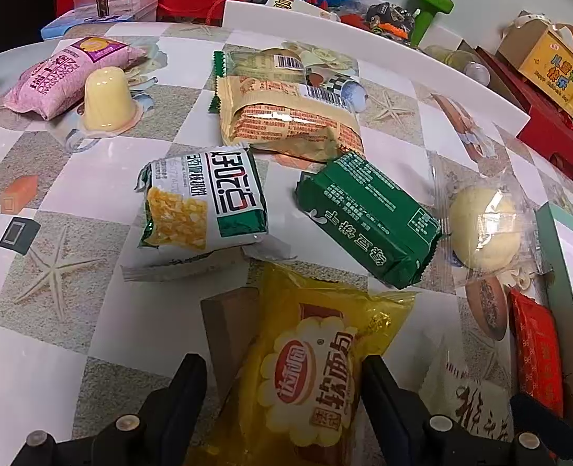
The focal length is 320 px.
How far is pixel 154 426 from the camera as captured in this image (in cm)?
6.8

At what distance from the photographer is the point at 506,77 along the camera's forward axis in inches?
16.53

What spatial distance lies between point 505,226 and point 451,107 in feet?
0.612

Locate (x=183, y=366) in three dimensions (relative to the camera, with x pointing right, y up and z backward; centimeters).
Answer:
(-3.5, -4.4, -9.7)

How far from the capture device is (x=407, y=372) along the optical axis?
0.445 ft

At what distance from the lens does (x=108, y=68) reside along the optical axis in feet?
0.533

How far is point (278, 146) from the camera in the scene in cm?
17.9

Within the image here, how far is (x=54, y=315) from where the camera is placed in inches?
4.39

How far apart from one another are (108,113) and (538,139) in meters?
0.561

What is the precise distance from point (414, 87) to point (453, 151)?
0.083 meters

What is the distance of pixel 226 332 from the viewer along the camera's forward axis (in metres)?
0.128

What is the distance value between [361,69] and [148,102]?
19.1cm

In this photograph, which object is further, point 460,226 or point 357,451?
point 460,226

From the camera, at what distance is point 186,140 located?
18.7 cm

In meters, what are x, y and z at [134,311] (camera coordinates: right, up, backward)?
(-0.065, -0.032, -0.123)

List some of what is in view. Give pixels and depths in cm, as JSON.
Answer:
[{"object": "green packet", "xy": [368, 217], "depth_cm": 15.1}, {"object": "wrapped bun", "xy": [483, 225], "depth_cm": 16.5}, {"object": "beige packet", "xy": [285, 116], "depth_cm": 16.5}, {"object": "pink packet", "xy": [71, 73], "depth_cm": 16.7}, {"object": "corn snack packet", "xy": [202, 205], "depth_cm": 12.7}, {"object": "yellow cake packet", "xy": [311, 385], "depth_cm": 8.2}]

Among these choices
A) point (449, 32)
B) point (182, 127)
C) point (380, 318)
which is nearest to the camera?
point (380, 318)

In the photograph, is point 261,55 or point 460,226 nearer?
point 460,226
